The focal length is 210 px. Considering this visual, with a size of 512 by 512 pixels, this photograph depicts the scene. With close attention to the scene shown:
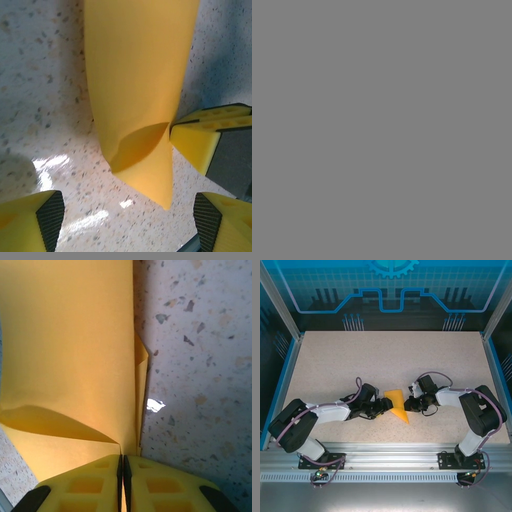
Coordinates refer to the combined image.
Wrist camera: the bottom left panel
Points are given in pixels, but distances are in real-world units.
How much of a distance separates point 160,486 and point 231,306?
2.35 inches

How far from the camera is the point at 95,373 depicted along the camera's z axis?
0.086m

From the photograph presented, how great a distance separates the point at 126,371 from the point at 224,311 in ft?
0.121

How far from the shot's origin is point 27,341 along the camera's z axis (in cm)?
11.4

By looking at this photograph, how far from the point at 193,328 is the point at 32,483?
18.3 centimetres

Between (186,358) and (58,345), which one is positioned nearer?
(186,358)

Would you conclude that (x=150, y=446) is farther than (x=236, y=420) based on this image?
Yes

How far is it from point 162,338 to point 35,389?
8.1 cm

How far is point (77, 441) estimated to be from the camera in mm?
104

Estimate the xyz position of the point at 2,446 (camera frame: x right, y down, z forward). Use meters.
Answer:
(-0.125, 0.062, 0.203)

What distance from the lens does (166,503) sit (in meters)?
0.056

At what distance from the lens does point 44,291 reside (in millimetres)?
95

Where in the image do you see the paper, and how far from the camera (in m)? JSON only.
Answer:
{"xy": [67, 338], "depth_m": 0.092}

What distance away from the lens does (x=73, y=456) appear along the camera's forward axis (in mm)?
109

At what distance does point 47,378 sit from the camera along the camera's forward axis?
10.8 centimetres

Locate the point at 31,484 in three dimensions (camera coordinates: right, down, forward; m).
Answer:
(-0.083, 0.086, 0.176)

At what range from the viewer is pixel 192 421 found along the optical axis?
0.070 metres
